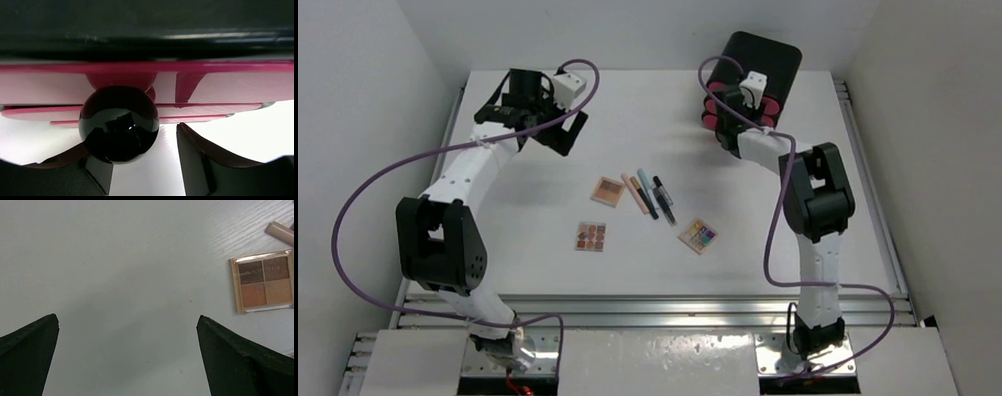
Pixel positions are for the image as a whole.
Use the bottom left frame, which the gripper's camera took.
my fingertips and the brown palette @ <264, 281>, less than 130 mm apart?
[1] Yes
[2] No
2
